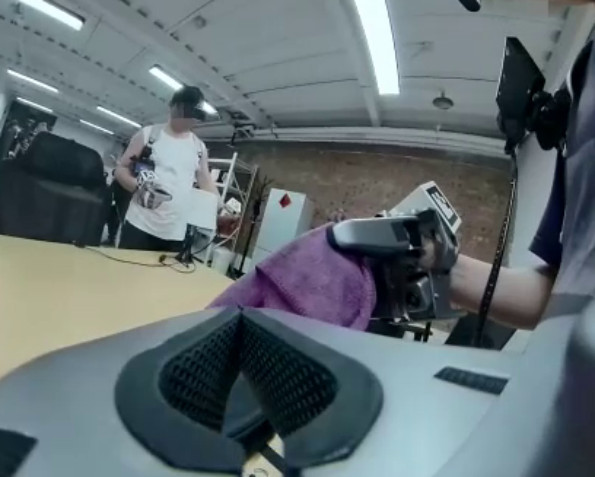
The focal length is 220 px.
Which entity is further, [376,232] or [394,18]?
[394,18]

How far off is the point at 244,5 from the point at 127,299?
7.769ft

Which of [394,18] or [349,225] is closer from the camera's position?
[349,225]

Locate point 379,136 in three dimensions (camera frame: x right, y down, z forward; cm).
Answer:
(112.1, -127.6, 271.2)

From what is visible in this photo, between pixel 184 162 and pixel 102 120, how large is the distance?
4.869 metres

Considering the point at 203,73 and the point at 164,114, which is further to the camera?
the point at 164,114

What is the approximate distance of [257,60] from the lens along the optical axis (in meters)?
2.072

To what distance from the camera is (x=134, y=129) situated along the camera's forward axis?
3600 millimetres

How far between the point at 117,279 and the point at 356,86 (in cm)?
295.5

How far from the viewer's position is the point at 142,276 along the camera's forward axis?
63.5cm

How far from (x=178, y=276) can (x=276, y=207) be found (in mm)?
2205

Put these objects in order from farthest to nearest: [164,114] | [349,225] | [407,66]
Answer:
[164,114] > [407,66] > [349,225]

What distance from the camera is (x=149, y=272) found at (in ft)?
2.277

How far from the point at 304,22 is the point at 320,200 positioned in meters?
2.293

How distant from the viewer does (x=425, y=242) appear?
0.735 ft

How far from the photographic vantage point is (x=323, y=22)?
144.7 cm

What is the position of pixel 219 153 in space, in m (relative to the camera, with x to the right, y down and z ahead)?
(-1.551, -1.727, 4.071)

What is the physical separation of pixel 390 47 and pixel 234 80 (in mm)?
2204

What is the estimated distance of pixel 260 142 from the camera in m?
3.798

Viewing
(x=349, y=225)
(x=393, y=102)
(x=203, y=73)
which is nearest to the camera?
(x=349, y=225)

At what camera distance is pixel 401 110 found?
2589 mm

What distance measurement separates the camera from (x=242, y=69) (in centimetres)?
225.9

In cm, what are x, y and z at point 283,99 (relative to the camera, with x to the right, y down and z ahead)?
(-12.3, -205.1, 291.2)
